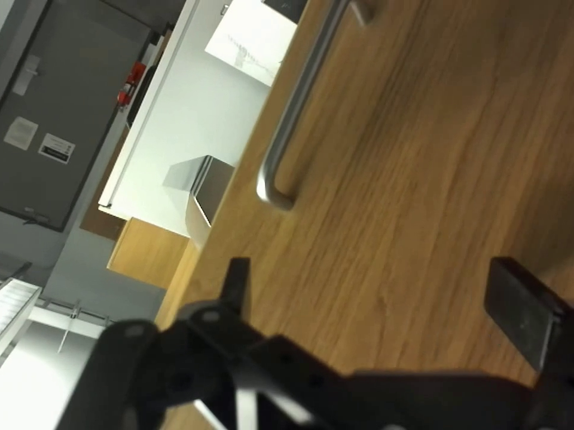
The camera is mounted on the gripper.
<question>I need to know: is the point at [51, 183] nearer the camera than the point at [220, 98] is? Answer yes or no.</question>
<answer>No</answer>
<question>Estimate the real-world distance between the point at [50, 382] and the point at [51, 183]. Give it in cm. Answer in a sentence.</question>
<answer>Between the point at [50, 382] and the point at [51, 183], the distance is 185 centimeters.</answer>
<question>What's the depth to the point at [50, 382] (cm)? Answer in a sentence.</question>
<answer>The range from the camera to the point at [50, 382] is 349 centimeters.</answer>
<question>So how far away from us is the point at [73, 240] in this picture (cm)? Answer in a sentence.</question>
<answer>The depth at the point at [73, 240] is 410 centimeters.</answer>
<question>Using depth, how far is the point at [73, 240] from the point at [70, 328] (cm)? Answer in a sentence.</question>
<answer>The actual distance between the point at [73, 240] and the point at [70, 328] is close to 81 centimeters.</answer>
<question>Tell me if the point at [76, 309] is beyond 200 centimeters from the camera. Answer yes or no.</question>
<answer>Yes</answer>
